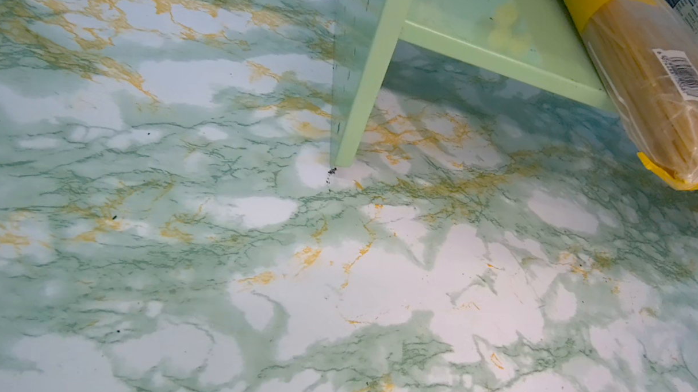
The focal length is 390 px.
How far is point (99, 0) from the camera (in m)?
0.28
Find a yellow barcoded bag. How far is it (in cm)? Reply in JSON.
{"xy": [693, 124], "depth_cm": 20.7}
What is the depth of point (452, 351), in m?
0.26
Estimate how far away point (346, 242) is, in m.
0.27
